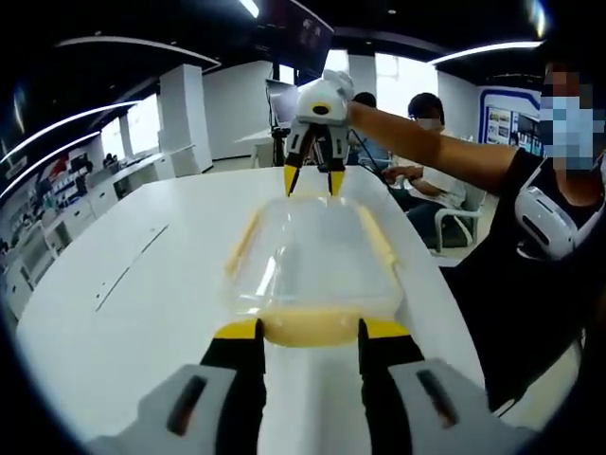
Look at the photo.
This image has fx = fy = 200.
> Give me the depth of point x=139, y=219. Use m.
0.46 metres.
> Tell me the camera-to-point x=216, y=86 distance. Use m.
3.50 metres.
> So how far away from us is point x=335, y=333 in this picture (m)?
0.11 metres.
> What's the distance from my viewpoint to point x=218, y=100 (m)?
3.68 metres.
